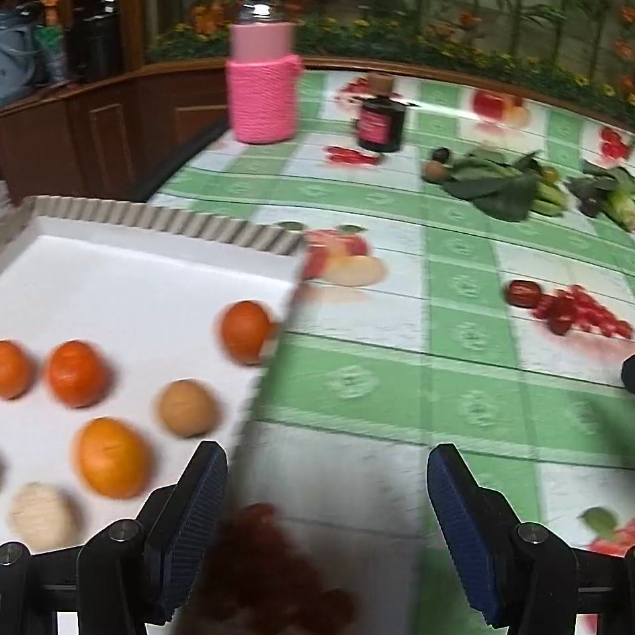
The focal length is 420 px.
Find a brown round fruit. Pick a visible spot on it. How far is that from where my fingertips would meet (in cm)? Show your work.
Where the fingertips would meet: pixel (325, 461), depth: about 13.1 cm
Brown round fruit: pixel (187, 408), depth: about 16.8 cm
Forward = object depth - fingertip depth = 16.8 - 13.1 = 3.7 cm
Right of the fingertips: about -5.9 cm
Down from the fingertips: about -1.1 cm
Straight-line distance = sqrt(forward^2 + right^2 + down^2) = sqrt(3.7^2 + (-5.9)^2 + (-1.1)^2) = 7.1 cm
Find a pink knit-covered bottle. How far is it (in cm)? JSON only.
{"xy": [262, 82], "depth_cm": 37.6}
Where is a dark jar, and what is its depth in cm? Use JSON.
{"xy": [382, 123], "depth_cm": 40.8}
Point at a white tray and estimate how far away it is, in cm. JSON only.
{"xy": [116, 277], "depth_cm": 24.5}
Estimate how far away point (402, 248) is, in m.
0.300
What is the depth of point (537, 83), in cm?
100.7
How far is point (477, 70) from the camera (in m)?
1.008
